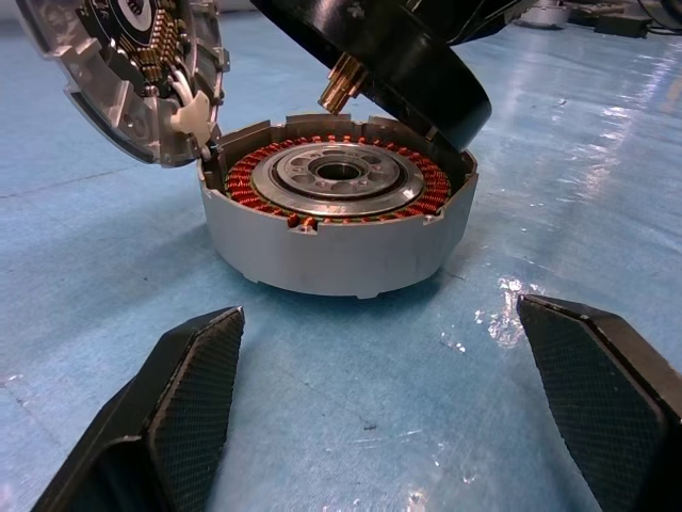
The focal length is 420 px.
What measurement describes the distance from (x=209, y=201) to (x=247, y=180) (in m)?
0.023

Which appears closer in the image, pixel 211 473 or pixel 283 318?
pixel 211 473

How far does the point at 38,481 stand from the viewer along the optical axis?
0.086 meters

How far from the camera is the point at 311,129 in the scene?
0.595 feet

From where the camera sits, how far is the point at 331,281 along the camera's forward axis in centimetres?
11.7

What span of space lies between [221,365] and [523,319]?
0.239 ft

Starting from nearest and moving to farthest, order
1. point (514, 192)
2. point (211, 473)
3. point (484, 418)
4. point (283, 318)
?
point (211, 473)
point (484, 418)
point (283, 318)
point (514, 192)

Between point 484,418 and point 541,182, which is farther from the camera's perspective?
point 541,182

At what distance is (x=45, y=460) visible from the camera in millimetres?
90

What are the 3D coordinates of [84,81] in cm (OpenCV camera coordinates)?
(-5.5, -3.8, 9.0)

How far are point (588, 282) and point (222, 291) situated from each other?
13.3 centimetres

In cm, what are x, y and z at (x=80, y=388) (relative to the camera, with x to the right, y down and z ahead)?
(-6.6, 3.3, 10.5)

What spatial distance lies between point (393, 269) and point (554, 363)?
0.155 ft

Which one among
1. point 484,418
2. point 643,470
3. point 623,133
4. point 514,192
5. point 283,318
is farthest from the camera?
point 623,133

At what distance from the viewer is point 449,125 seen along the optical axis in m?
0.107

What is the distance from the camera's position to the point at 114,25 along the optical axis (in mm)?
109

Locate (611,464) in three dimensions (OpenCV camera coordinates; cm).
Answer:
(4.5, 3.4, 6.9)

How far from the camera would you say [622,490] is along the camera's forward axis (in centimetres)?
6.6

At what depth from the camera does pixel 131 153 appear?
0.354 feet

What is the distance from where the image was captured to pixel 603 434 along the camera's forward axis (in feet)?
0.233

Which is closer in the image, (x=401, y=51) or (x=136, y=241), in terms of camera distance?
(x=401, y=51)

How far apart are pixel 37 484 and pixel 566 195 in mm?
234
